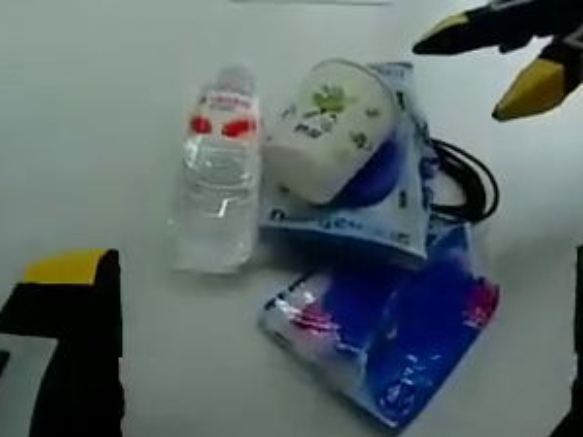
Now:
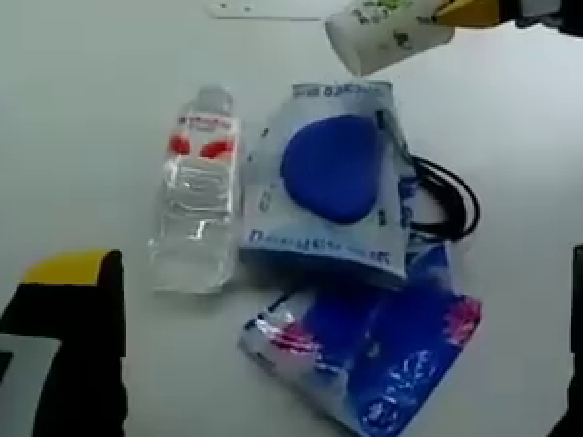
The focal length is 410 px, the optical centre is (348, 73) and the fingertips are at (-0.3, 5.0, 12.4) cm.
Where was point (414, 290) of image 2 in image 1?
[434, 271]
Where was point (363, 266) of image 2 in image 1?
[383, 246]
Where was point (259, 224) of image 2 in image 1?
[280, 204]
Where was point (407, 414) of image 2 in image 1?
[424, 396]
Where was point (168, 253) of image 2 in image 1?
[187, 231]
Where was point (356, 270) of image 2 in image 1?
[376, 251]
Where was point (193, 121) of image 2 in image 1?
[214, 100]
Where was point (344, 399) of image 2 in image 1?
[363, 380]
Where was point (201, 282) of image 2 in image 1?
[221, 261]
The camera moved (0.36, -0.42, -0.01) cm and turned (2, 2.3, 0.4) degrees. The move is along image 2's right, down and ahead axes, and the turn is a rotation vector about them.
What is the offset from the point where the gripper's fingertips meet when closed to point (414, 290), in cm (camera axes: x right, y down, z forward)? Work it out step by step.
Same point in image 1: (434, 271)
Lens distortion: too large to triangulate
Depth ≈ 23.6 cm
Right of the camera ≈ 4.3 cm
Down from the camera ≈ 14.0 cm
From the fingertips = (right, down, depth) - fingertips = (4.3, 14.0, 23.6) - (-0.3, 5.0, 12.4) = (4.6, 9.0, 11.2) cm
Between the fingers? no
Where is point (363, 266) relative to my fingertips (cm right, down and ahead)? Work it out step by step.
Same point in image 1: (383, 246)
Lens distortion: too large to triangulate
Depth ≈ 22.2 cm
Right of the camera ≈ 0.9 cm
Down from the camera ≈ 11.4 cm
From the fingertips = (right, down, depth) - fingertips = (0.9, 11.4, 22.2) - (-0.3, 5.0, 12.4) = (1.2, 6.4, 9.8) cm
Between the fingers? no
